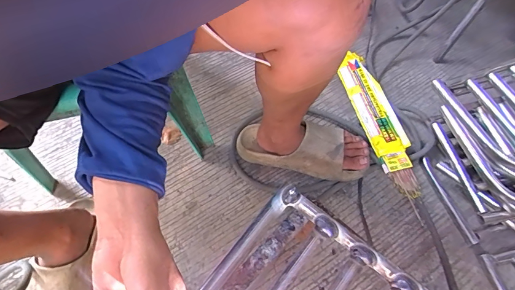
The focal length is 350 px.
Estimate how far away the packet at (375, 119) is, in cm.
82.2
